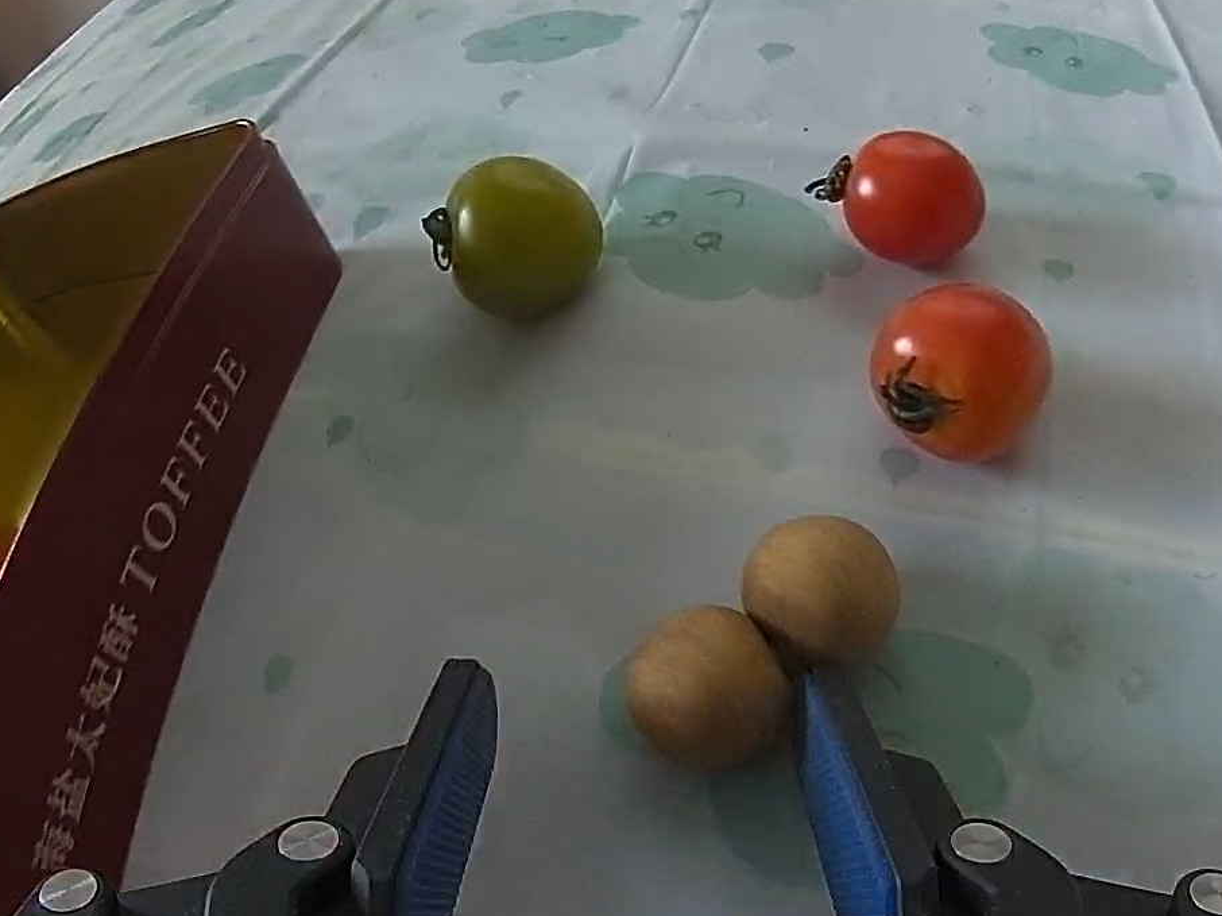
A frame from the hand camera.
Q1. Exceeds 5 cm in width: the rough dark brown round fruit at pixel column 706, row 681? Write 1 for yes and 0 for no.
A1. 0

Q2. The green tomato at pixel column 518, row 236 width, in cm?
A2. 3.5 cm.

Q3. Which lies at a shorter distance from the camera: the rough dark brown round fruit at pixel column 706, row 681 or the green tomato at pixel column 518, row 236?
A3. The rough dark brown round fruit.

